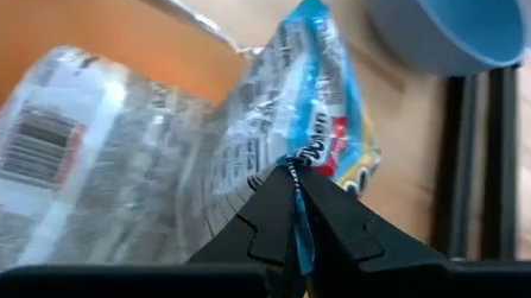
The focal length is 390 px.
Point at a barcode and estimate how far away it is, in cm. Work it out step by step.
Location: (40, 143)
Endpoints: (25, 184), (50, 113)
Size in the image = sqrt((50 - 25)**2 + (184 - 113)**2) = 75 px
Physical size ~ 2.9 cm
Depth = focal length * physical size / size in the image = 390 * 2.9 / 75 = 15.1 cm
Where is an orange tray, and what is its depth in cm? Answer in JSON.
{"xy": [43, 5], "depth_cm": 16.9}
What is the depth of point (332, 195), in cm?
8.4
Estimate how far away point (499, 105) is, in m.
0.364
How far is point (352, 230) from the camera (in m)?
0.067
